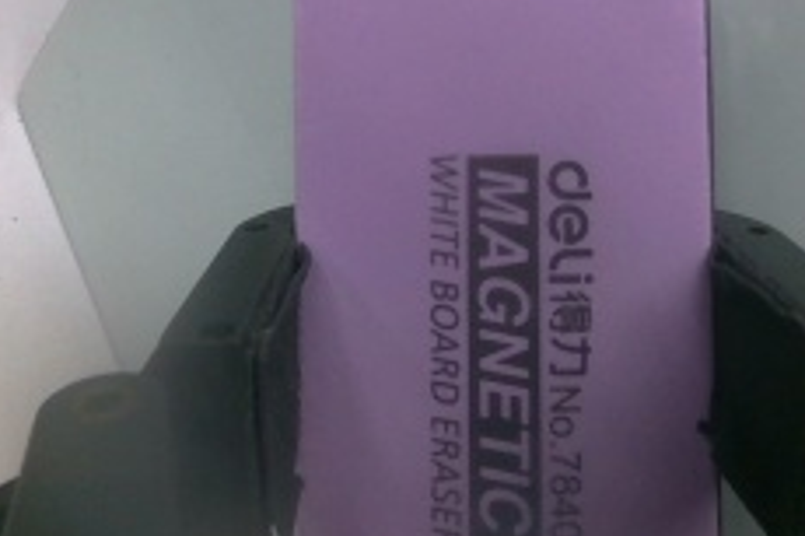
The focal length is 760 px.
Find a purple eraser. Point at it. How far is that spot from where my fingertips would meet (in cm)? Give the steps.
Where the fingertips would meet: pixel (489, 261), depth ≈ 11.2 cm
Purple eraser: pixel (509, 516), depth ≈ 8.6 cm
Ahead = object depth - fingertip depth = 8.6 - 11.2 = -2.6 cm
Right of the fingertips ≈ 0.0 cm
Down from the fingertips ≈ 2.7 cm
Total distance = √(ahead² + right² + down²) = √((-2.6)² + 0.0² + 2.7²) = 3.7 cm
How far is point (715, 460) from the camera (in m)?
0.085
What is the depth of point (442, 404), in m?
0.088
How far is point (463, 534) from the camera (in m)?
0.087
